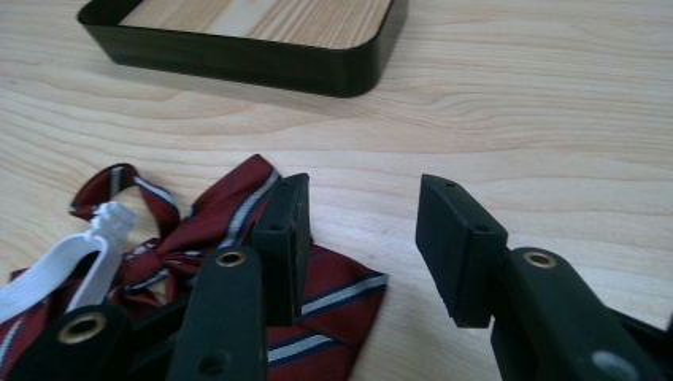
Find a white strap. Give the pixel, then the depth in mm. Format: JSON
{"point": [64, 262], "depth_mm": 134}
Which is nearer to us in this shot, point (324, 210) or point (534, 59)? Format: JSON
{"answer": "point (324, 210)"}
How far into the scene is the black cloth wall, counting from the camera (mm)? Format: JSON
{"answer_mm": null}
